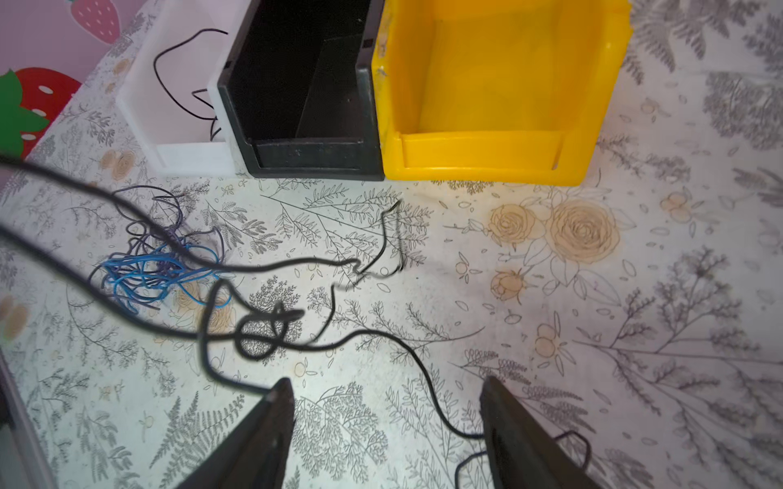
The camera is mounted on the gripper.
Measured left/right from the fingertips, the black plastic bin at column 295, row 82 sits 3.3 inches to the left.
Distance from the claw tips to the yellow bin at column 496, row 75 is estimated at 9.2 inches.
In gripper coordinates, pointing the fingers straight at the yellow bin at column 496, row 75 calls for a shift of 3.6 inches to the right and 3.8 inches up.
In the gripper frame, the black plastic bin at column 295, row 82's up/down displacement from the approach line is 3.7 inches up.
